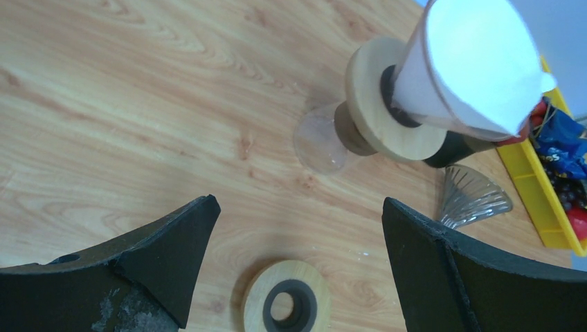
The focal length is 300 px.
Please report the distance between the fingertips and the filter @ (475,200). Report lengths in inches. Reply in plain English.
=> Estimated at 15.0 inches.
